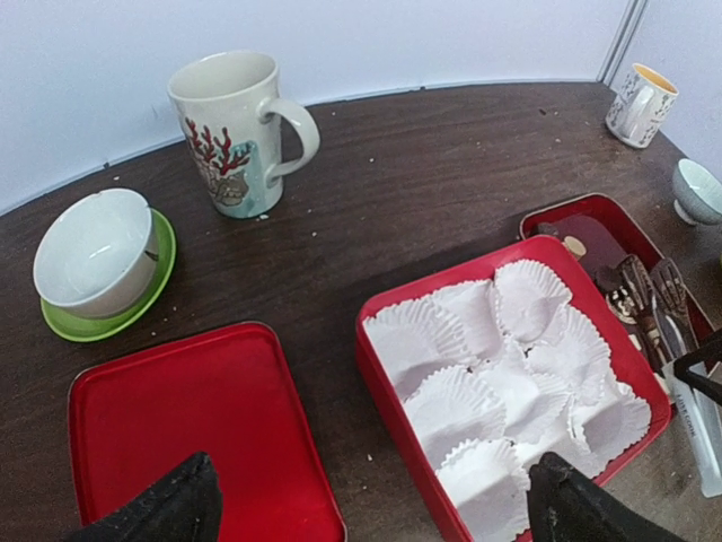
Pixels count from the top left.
### the depth at pixel (45, 188), in centimetres?
38.6 centimetres

### In this picture, how far from the camera is the reindeer mug seen at (231, 129), in centimetres?
25.9 centimetres

### Find the distance between the green saucer seen at (165, 261) and the camera. (in centimetres)
29.8 centimetres

### Depth estimate for pixel (360, 220), please. (in centimetres)
35.9 centimetres

### Looking at this photo, what's the depth of pixel (346, 317), in centimetres?
30.3 centimetres

### Let me know the depth of pixel (454, 248). (in centimetres)
34.9 centimetres

### Is pixel (113, 385) in front of pixel (269, 49), as seen from the camera?
yes

### what depth is pixel (669, 191) at
(in centimetres)
44.6 centimetres

